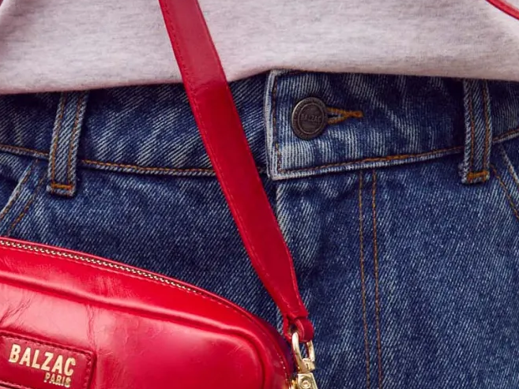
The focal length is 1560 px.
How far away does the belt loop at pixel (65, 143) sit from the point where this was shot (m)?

I'd say 0.692 meters.

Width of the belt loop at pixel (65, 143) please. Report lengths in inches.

About 0.5 inches, judging by the image.

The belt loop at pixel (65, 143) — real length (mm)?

That's around 47 millimeters.

